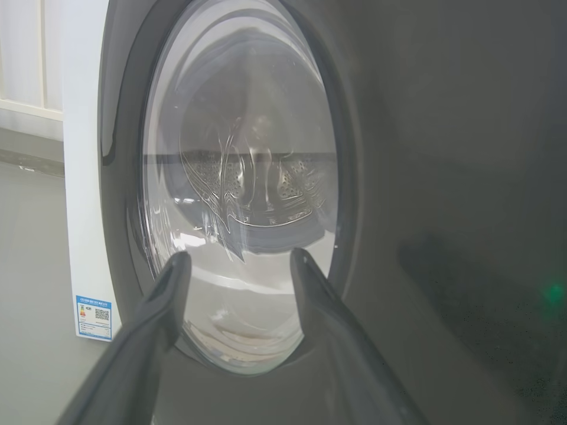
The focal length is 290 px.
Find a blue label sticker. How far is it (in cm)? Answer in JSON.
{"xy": [94, 317], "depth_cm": 54.6}
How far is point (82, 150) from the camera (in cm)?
40.4
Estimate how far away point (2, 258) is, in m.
0.727
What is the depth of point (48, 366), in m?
0.526
